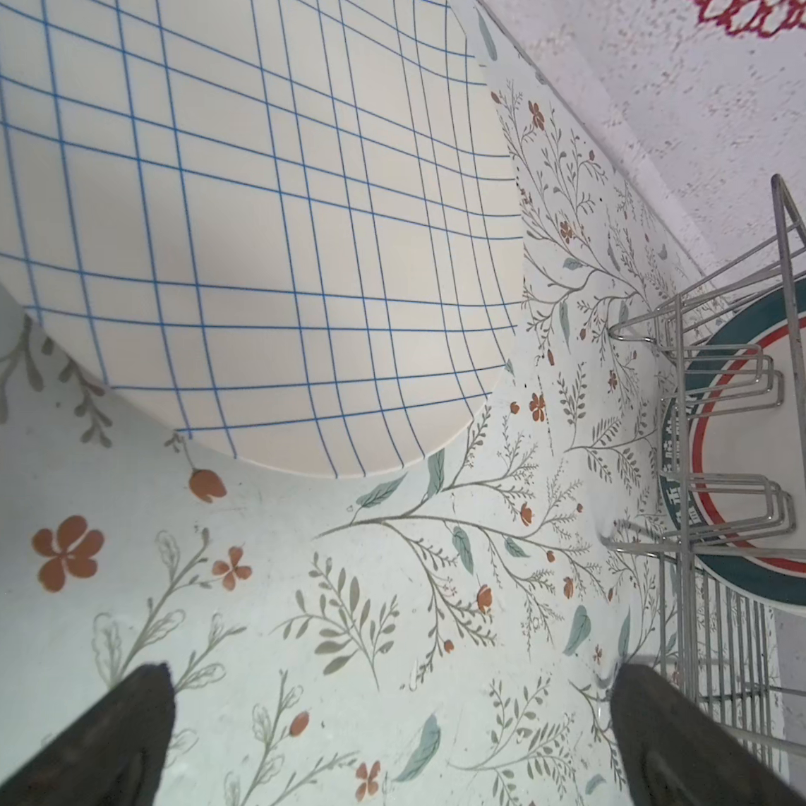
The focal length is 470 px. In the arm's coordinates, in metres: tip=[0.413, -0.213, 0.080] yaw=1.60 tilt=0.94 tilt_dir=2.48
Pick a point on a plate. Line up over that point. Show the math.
Plate: pixel (224, 181)
Where the gripper would land: (249, 629)
Error right in the picture ~ -0.020 m
Error up in the picture ~ 0.136 m
Picture right, in the arm's axes = (cos(yaw), sin(yaw)) = (cos(1.60), sin(1.60)) = (-0.029, 1.000)
Picture up, in the arm's axes = (-sin(yaw), cos(yaw)) = (-1.000, -0.029)
Move = error right * picture right + error up * picture up = -0.020 * (-0.029, 1.000) + 0.136 * (-1.000, -0.029) = (-0.135, -0.024) m
Target = tip + move = (0.413, -0.213) + (-0.135, -0.024) = (0.278, -0.237) m
Distance to move = sqrt((-0.135)**2 + (-0.024)**2) = 0.137 m
Lined up to begin with (within 0.02 m)? 0.137 >= 0.02, so no
